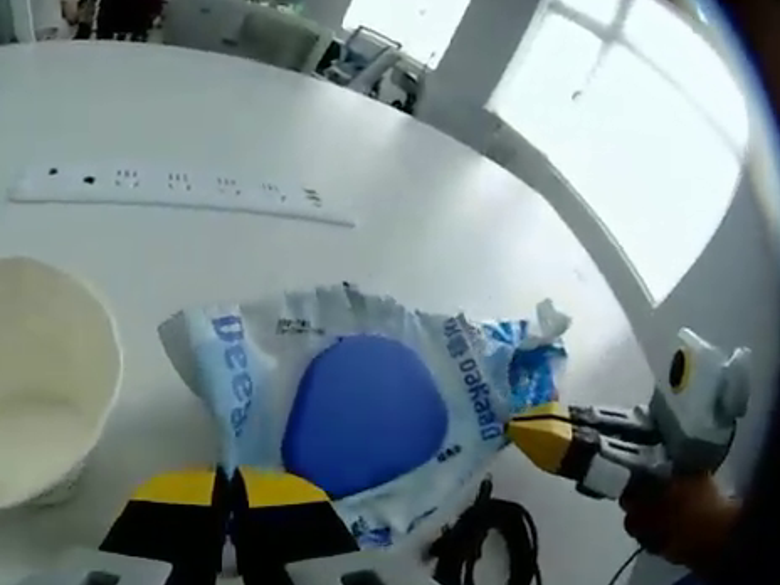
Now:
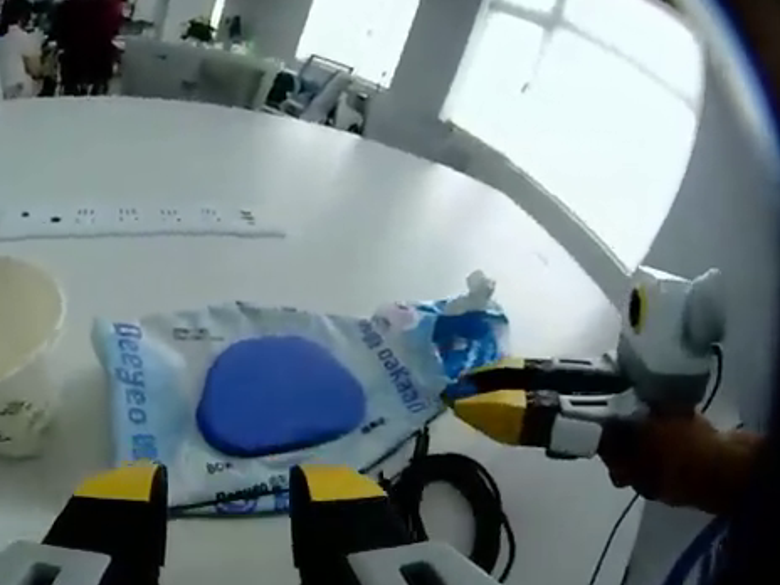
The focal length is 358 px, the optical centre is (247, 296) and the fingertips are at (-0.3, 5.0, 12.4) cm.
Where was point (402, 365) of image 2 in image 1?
[484, 381]
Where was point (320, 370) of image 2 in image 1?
[410, 383]
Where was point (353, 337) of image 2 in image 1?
[439, 342]
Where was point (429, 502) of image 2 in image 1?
[483, 556]
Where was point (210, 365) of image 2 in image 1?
[306, 368]
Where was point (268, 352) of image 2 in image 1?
[365, 355]
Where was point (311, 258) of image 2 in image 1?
[382, 252]
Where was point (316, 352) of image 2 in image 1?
[410, 359]
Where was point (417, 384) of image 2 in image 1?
[495, 403]
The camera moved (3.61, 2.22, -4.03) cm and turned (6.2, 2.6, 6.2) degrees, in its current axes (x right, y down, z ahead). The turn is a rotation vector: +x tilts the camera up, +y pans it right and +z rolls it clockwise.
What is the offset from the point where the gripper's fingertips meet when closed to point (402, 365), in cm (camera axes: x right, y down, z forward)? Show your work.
Match in image 1: (484, 381)
Lens distortion: too large to triangulate
Depth by eye ~ 24.3 cm
Right of the camera ~ 11.4 cm
Down from the camera ~ 5.1 cm
From the fingertips = (right, down, depth) - fingertips = (11.4, 5.1, 24.3) - (-0.3, 5.0, 12.4) = (11.7, 0.1, 11.9) cm
Is that point where the fingertips would close? no
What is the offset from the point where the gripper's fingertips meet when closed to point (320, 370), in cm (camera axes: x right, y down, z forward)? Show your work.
Match in image 1: (410, 383)
Lens distortion: too large to triangulate
Depth by eye ~ 22.0 cm
Right of the camera ~ 4.6 cm
Down from the camera ~ 4.7 cm
From the fingertips = (right, down, depth) - fingertips = (4.6, 4.7, 22.0) - (-0.3, 5.0, 12.4) = (4.9, -0.3, 9.6) cm
Is that point where the fingertips would close? no
